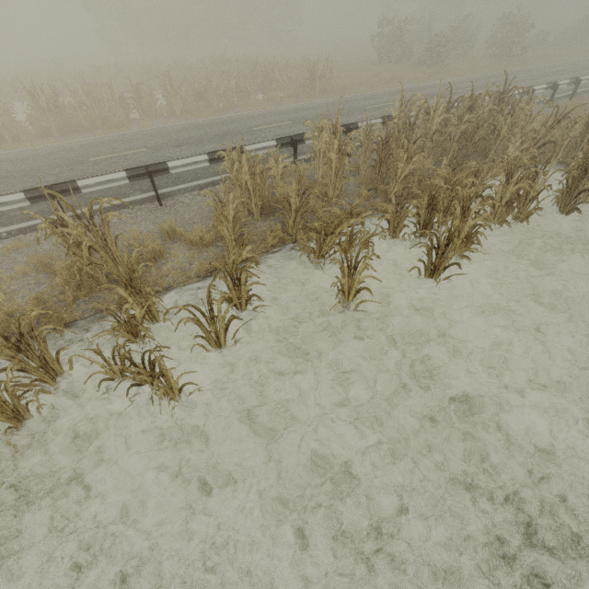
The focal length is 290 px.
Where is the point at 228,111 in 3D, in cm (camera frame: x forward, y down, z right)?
(1556, -965, -348)

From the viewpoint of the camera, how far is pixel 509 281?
6016 mm

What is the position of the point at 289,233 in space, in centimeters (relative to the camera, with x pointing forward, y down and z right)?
(653, -136, -11)

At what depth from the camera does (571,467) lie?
3.62 m

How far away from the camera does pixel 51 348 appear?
473 cm

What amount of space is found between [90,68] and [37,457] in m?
32.8

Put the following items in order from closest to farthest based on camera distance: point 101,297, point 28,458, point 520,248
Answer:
point 28,458 < point 101,297 < point 520,248

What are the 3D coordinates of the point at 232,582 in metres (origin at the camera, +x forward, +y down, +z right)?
(2.97, 2.90, -0.63)

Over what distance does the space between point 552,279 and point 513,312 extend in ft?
4.51

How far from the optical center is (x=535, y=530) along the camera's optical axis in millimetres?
3182

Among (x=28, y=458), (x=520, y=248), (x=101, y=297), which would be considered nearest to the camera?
(x=28, y=458)

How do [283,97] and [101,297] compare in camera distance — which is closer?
[101,297]

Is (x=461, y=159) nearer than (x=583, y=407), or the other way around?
(x=583, y=407)

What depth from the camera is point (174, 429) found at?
13.5ft

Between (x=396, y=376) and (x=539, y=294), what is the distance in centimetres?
353

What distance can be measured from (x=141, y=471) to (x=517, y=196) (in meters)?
8.56

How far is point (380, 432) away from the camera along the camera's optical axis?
4.00m

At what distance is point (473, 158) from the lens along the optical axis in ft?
30.5

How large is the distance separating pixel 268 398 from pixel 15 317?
4332 mm

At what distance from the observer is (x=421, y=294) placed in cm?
569

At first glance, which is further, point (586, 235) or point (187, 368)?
point (586, 235)

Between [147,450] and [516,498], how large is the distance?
4.56 metres
